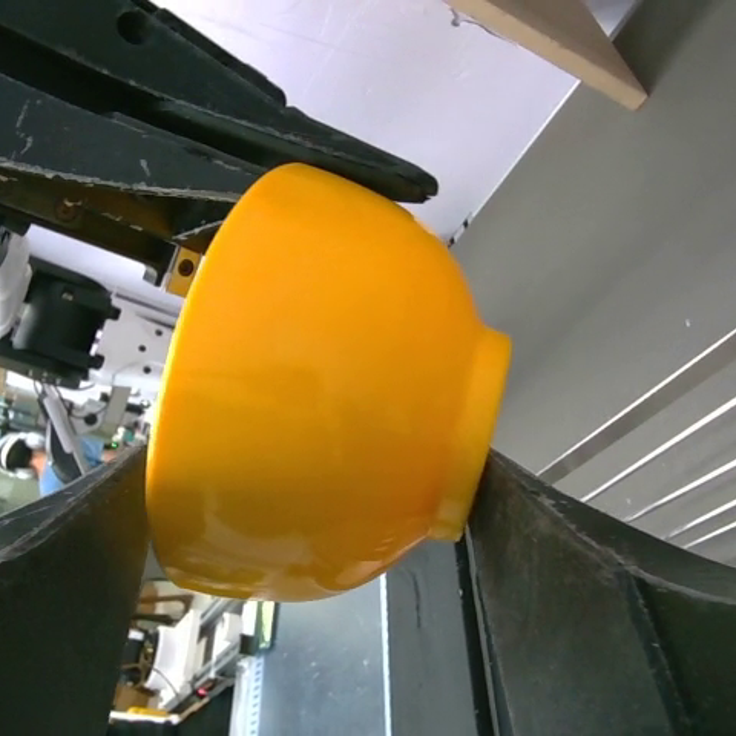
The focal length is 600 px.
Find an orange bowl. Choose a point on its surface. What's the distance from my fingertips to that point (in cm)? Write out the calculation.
Where the fingertips would meet: pixel (309, 454), depth ≈ 14.9 cm
Orange bowl: pixel (333, 379), depth ≈ 11.3 cm
Forward = object depth − fingertip depth = 11.3 − 14.9 = -3.6 cm
Right of the fingertips ≈ 0.5 cm
Down from the fingertips ≈ -1.9 cm
Total distance = √(forward² + right² + down²) = √((-3.6)² + 0.5² + (-1.9)²) = 4.1 cm
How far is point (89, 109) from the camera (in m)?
0.15
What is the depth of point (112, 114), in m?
0.14
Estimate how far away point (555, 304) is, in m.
0.51
